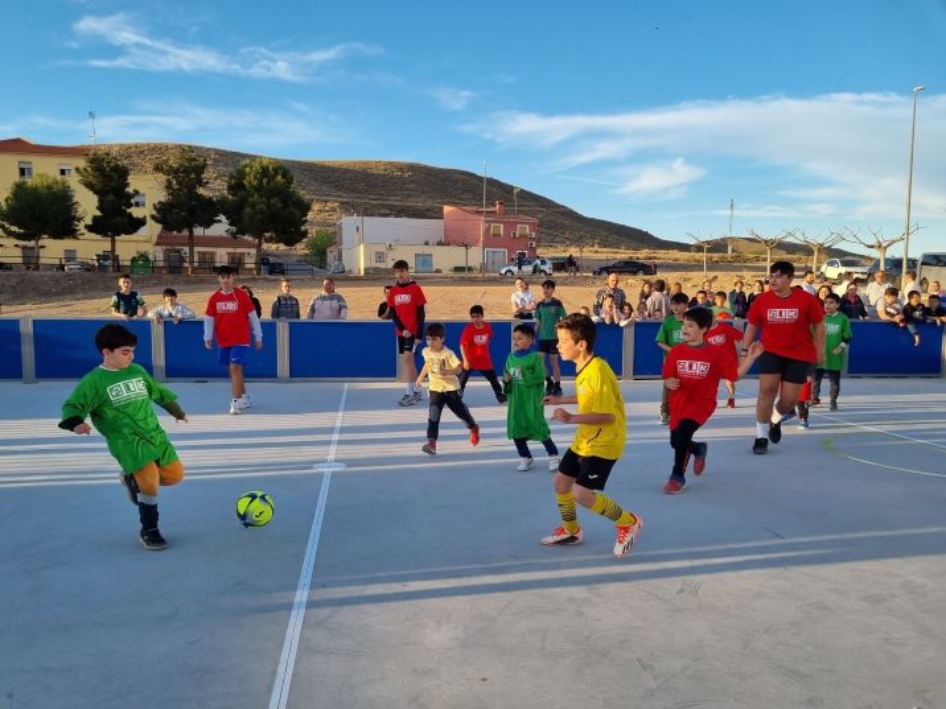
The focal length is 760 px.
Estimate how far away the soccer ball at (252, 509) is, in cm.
526.6
